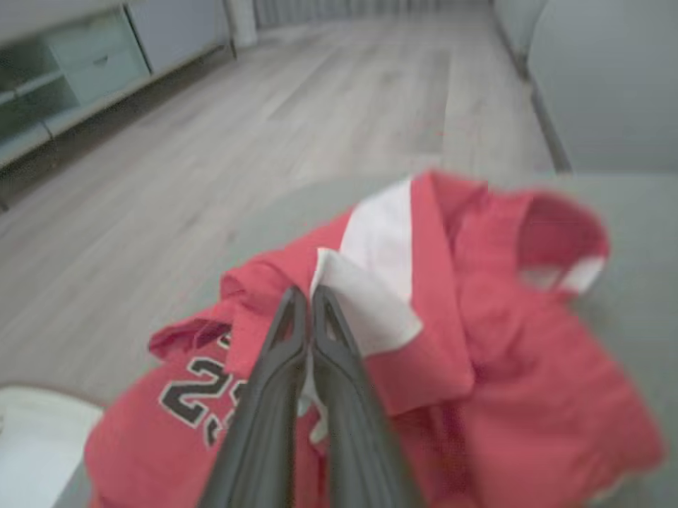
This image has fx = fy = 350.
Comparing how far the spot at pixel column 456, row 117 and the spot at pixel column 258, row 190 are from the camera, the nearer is the spot at pixel column 258, row 190.
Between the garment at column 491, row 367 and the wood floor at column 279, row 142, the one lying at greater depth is the wood floor.
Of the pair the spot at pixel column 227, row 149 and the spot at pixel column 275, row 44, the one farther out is the spot at pixel column 275, row 44.
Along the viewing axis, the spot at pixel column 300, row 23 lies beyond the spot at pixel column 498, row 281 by 3.04 metres.
